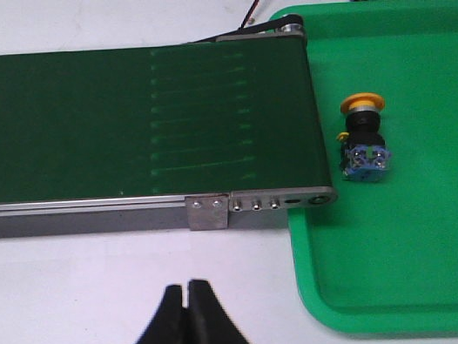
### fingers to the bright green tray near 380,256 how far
About 29.2 centimetres from the bright green tray near 380,256.

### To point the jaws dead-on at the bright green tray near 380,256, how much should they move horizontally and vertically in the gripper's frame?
Aligning the claw with the bright green tray near 380,256 in the gripper frame takes 15.9 centimetres right and 10.0 centimetres down.

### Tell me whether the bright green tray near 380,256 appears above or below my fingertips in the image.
In the image, the bright green tray near 380,256 is above the fingertips.

